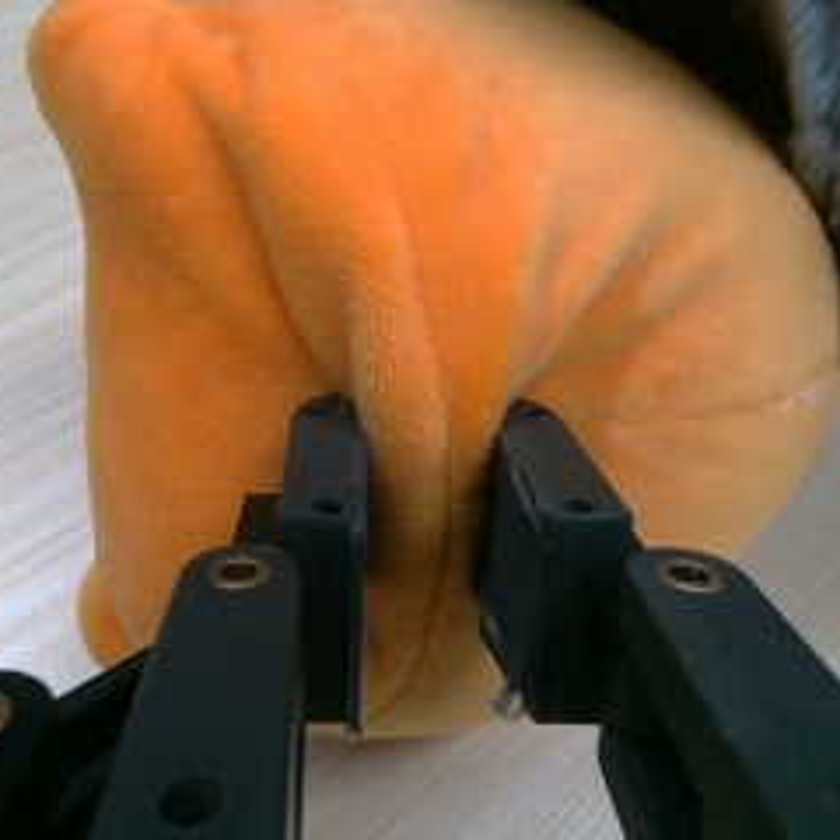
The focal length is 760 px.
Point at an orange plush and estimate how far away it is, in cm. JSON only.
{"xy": [439, 215], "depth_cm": 10.3}
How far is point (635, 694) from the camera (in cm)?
7.0
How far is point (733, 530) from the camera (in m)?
0.110
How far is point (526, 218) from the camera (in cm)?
10.3
